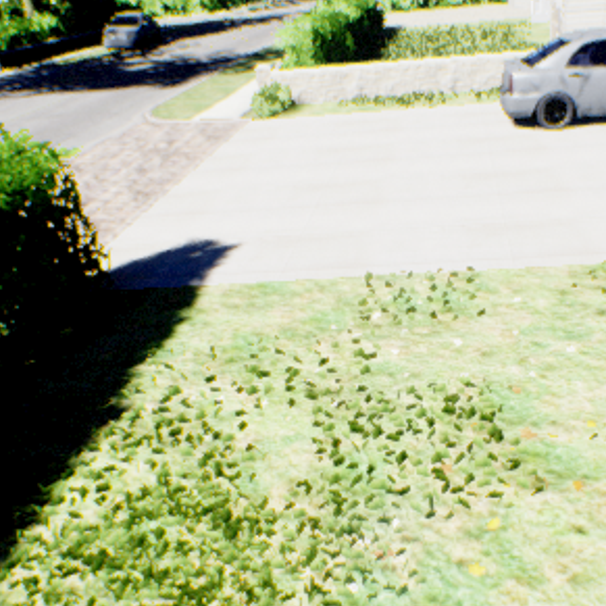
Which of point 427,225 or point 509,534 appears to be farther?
point 427,225

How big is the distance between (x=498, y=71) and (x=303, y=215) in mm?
10114

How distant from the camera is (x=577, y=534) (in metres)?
3.85

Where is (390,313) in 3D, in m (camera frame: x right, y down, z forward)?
(0.96, 0.13, 7.05)

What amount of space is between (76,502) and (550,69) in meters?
11.6

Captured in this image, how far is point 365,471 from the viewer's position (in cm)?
478

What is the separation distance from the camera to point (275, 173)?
1277 centimetres

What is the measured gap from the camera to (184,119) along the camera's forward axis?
724 inches

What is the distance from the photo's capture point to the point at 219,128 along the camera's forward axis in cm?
1723

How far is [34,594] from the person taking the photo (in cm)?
428

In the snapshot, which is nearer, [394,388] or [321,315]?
[394,388]

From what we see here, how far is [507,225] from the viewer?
8.82 metres

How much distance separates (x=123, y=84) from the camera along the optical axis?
1066 inches

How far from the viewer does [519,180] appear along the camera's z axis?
1056 centimetres

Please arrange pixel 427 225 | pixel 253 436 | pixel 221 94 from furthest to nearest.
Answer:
pixel 221 94
pixel 427 225
pixel 253 436

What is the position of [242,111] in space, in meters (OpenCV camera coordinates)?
(-1.39, -4.85, 18.60)

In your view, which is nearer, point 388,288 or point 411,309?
point 411,309

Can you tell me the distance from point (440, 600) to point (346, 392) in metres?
2.41

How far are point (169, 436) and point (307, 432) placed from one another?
3.72 feet

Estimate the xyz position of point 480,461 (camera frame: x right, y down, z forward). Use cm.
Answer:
(128, 115, 457)

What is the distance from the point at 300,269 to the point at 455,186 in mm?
3636

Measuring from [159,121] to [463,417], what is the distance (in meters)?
15.4

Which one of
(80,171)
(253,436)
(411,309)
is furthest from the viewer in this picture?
(80,171)
